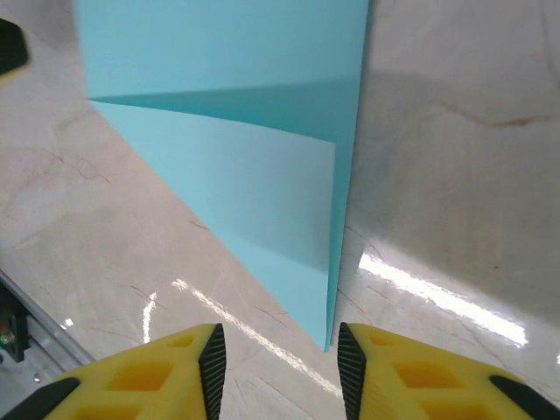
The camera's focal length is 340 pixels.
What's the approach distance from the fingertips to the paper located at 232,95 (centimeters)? About 7.5 cm
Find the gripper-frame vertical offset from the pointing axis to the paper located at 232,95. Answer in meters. Up 0.053 m
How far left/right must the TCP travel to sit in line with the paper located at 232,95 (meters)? Left 0.019 m
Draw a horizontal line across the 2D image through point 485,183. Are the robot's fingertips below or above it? Below
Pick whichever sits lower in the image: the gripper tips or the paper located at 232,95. The gripper tips
